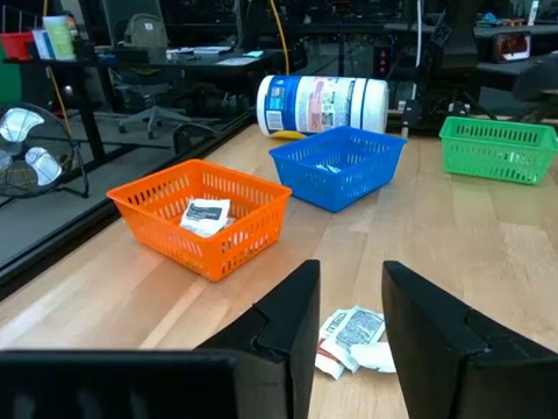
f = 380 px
(1) which one is more distant pixel x=265, y=215 or pixel x=370, y=125
Solution: pixel x=370, y=125
(2) which one is more distant pixel x=72, y=147 or pixel x=190, y=30
Solution: pixel x=190, y=30
(3) which one is more distant pixel x=553, y=342 or pixel x=262, y=45
Solution: pixel x=262, y=45
